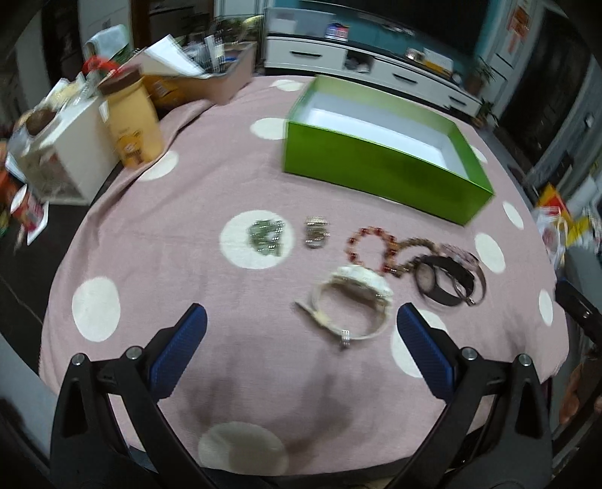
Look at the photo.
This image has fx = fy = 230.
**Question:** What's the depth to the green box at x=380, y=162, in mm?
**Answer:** I'd estimate 236 mm.

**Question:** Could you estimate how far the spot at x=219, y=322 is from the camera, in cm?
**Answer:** Its depth is about 17.7 cm.

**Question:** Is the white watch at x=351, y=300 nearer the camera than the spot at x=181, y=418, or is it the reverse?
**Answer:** The spot at x=181, y=418 is closest.

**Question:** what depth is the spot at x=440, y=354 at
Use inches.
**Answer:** Depth: 2.6 in.

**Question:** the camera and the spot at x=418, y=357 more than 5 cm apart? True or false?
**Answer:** True

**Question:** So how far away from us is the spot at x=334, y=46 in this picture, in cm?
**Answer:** 128.1 cm from the camera.

